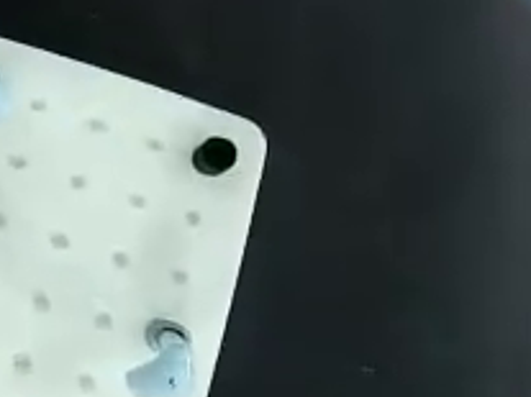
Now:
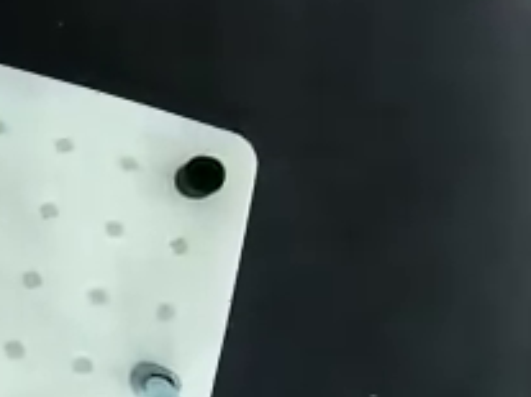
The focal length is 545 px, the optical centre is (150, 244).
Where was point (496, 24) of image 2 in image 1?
[497, 32]
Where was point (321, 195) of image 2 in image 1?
[325, 181]
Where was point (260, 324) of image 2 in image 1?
[264, 293]
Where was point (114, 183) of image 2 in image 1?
[138, 159]
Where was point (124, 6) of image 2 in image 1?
[152, 2]
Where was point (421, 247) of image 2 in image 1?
[417, 234]
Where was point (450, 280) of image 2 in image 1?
[443, 267]
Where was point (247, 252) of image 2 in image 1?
[255, 229]
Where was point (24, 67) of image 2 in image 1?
[60, 52]
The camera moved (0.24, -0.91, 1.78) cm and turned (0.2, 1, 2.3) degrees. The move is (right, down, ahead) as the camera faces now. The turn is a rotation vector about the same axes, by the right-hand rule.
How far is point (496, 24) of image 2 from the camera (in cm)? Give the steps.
Same point in image 1: (497, 32)
Lens distortion: too large to triangulate
Estimated depth ≈ 22.4 cm
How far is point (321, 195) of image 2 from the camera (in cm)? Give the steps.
Same point in image 1: (325, 181)
Lens distortion: too large to triangulate
Estimated depth ≈ 18.1 cm
